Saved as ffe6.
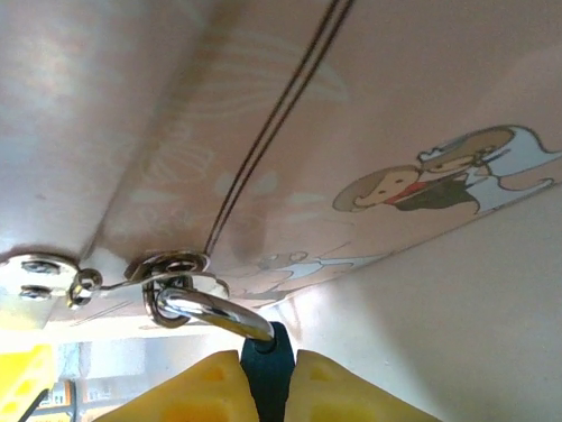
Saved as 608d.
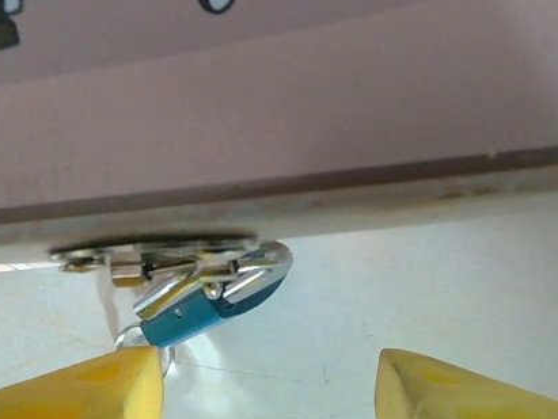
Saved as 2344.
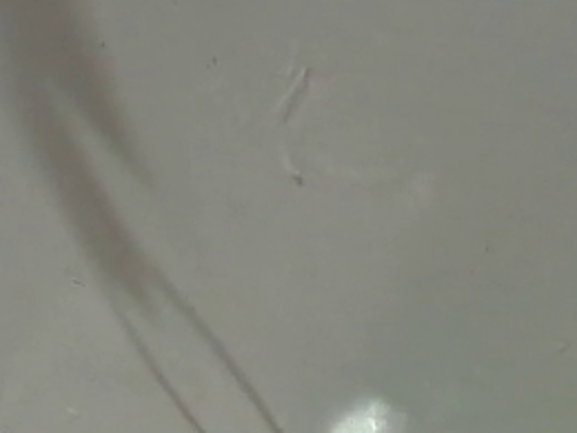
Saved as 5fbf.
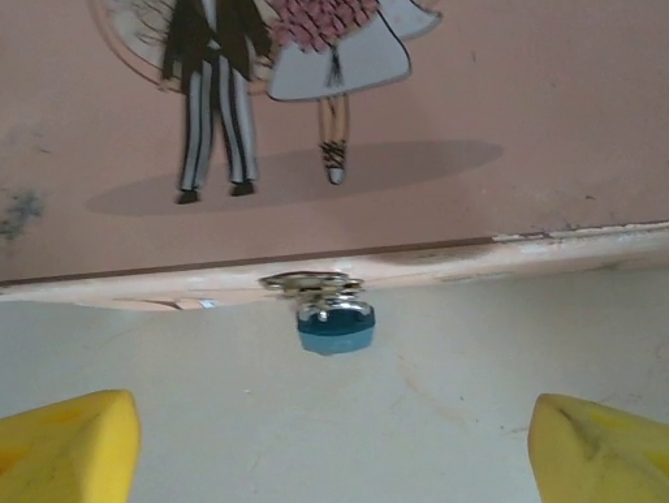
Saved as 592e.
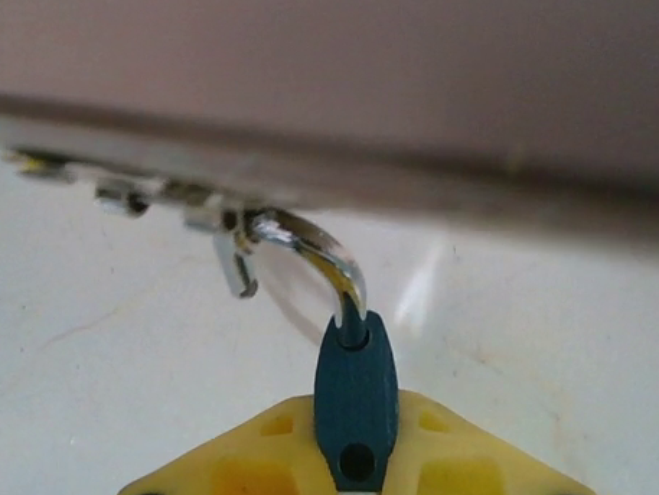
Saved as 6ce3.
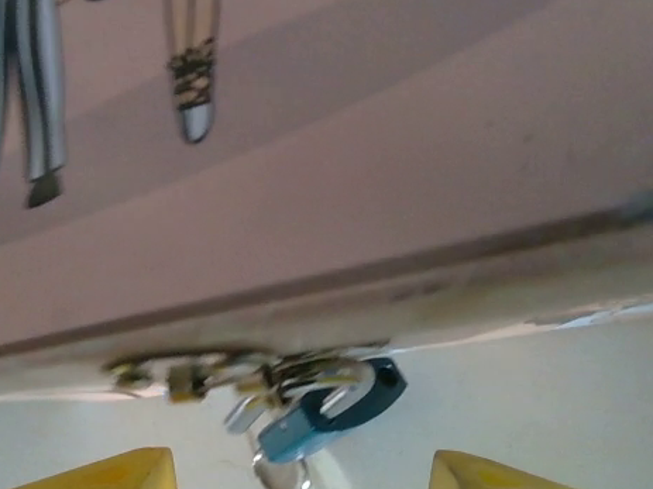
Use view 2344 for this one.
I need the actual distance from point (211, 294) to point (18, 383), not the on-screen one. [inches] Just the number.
2.1
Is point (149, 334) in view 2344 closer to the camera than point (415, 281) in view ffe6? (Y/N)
N
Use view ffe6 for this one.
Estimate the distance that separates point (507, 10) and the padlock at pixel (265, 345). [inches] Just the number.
2.8
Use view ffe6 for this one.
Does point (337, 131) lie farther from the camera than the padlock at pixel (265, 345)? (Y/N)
N
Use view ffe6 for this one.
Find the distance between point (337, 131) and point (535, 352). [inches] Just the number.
2.3
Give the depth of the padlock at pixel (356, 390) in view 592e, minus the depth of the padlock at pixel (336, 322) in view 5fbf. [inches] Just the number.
-2.9
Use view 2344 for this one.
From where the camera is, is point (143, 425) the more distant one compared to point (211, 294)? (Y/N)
Y
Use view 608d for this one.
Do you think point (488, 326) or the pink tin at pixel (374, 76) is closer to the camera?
pink tin at pixel (374, 76)
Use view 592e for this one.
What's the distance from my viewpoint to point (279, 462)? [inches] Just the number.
3.0
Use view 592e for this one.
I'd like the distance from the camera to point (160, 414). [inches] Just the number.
5.6
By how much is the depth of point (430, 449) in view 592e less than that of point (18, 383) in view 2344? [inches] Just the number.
2.8
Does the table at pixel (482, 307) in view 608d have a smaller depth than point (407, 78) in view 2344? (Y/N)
N
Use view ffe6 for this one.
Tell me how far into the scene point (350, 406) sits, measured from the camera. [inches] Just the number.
2.8
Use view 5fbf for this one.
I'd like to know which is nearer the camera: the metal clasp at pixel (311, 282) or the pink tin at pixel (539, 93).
pink tin
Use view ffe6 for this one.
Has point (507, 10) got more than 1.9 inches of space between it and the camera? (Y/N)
N
